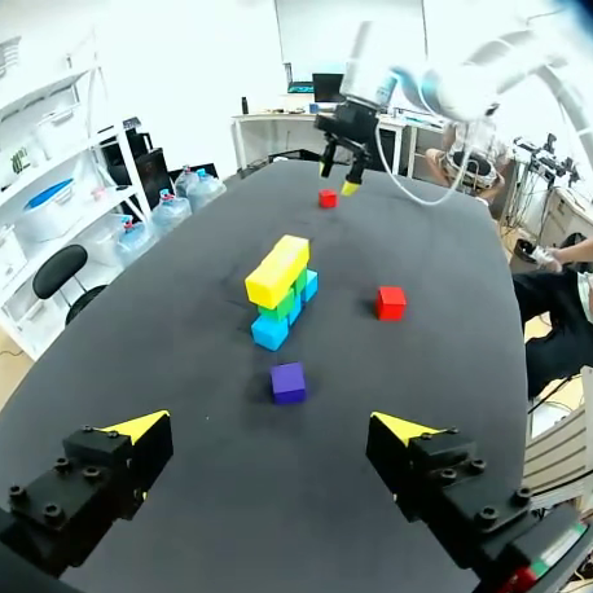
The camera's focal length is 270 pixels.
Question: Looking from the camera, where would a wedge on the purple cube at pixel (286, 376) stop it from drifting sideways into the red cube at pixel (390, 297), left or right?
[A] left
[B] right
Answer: [B] right

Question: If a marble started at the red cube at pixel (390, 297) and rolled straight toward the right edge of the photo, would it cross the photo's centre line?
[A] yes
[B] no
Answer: [B] no

